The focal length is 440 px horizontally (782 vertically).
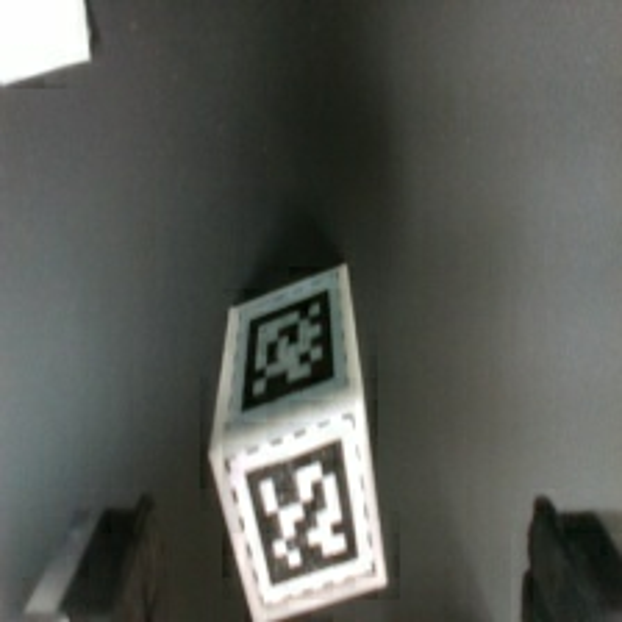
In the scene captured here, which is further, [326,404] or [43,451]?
[43,451]

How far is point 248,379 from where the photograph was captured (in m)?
0.094

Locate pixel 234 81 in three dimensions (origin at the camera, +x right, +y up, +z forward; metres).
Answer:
(-0.017, 0.027, 0.094)

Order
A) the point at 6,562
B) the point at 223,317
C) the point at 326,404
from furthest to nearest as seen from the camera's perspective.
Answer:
the point at 6,562 → the point at 223,317 → the point at 326,404

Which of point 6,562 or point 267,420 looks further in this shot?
point 6,562

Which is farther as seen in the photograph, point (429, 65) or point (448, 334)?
point (448, 334)

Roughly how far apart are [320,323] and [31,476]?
0.089 meters

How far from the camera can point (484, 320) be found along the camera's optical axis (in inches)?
4.50

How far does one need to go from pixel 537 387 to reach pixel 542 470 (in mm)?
19

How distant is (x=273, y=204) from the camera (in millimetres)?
103

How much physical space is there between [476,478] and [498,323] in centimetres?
3.1

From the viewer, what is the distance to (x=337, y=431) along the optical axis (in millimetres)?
85

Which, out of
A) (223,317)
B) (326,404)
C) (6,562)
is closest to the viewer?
(326,404)

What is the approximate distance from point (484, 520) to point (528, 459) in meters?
0.017

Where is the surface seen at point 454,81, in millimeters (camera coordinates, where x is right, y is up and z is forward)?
(30, 27, 96)

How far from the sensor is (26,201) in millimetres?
100

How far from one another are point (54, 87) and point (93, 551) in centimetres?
5.6

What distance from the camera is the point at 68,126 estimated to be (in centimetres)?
9.6

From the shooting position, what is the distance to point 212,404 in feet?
0.391

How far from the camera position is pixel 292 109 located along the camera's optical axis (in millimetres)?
96

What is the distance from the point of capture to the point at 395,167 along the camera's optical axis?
0.332 ft

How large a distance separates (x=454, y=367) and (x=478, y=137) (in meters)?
0.036

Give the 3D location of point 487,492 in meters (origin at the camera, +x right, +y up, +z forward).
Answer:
(0.052, -0.032, 0.132)
